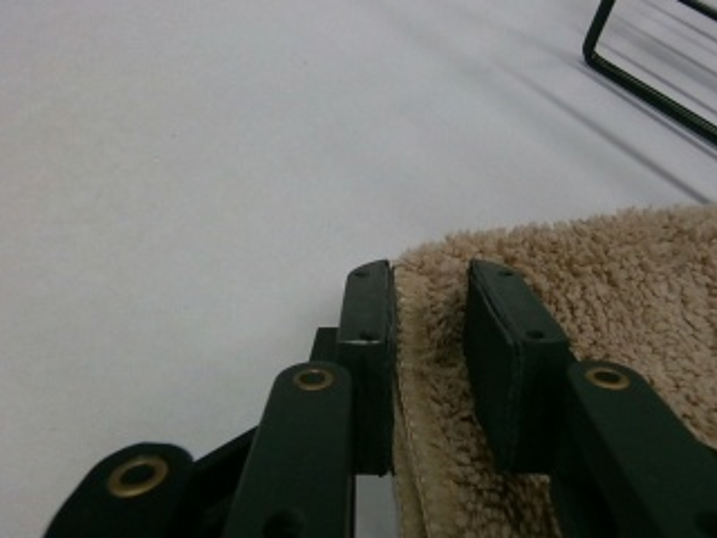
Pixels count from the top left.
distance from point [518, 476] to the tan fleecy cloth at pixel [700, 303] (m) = 0.052
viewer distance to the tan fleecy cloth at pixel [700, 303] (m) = 0.093
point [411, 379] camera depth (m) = 0.089
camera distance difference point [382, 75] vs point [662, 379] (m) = 0.079
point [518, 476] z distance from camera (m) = 0.079
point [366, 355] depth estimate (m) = 0.072
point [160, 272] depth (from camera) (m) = 0.130
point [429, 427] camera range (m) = 0.084
